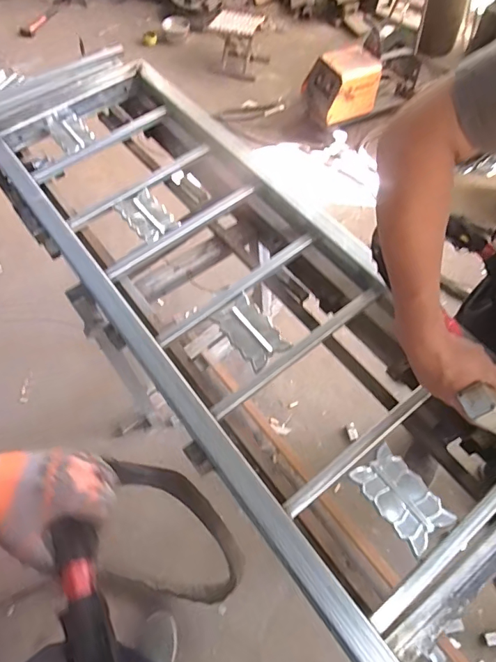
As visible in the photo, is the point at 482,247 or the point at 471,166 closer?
the point at 482,247

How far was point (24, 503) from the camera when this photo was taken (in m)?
0.409

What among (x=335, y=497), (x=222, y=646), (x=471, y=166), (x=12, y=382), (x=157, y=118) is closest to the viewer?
(x=157, y=118)

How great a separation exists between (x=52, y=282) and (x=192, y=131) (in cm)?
120.9

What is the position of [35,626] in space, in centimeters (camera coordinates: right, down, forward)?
(-60.8, 84.7, 125.9)

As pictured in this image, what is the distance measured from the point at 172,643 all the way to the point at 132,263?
3.492 ft

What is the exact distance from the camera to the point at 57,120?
1.110 meters

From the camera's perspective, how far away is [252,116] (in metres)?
2.597

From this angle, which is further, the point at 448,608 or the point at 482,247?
the point at 482,247

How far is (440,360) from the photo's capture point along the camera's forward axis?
1.644 ft

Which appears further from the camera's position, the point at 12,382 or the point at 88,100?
the point at 12,382

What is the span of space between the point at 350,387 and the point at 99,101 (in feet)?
3.982

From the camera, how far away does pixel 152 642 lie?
124.6 cm

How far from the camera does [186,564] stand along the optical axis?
134.9 centimetres

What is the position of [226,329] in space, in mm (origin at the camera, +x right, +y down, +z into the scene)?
(-37, -2, 764)

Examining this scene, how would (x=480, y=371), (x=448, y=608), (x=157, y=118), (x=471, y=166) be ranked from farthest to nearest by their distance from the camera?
(x=471, y=166) → (x=157, y=118) → (x=448, y=608) → (x=480, y=371)

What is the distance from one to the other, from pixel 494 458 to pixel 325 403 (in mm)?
907

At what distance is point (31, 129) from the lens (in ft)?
3.580

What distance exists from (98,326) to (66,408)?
0.978 m

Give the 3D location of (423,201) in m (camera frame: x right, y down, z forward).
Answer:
(0.194, -0.143, 0.486)

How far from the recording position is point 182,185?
1.007 m

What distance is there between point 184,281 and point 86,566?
604mm

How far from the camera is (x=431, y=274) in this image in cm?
49.5
